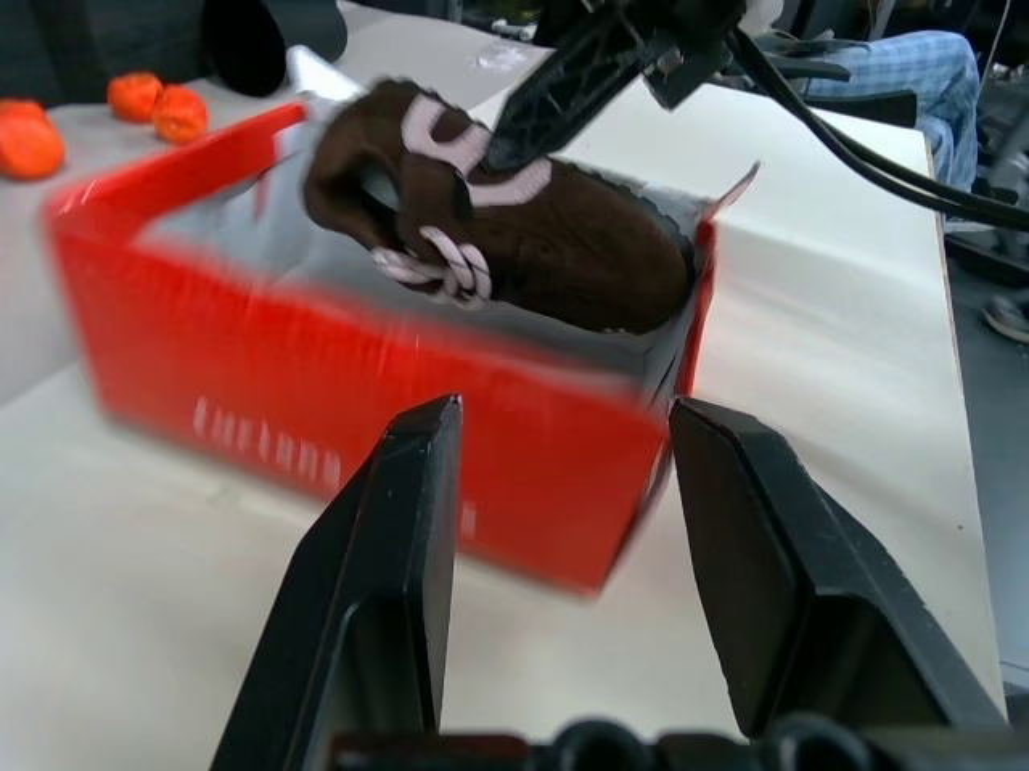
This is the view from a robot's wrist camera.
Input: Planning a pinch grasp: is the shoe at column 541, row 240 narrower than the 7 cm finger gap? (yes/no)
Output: yes
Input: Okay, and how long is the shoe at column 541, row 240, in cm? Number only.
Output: 12.8
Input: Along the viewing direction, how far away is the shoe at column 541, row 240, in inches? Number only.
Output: 7.9
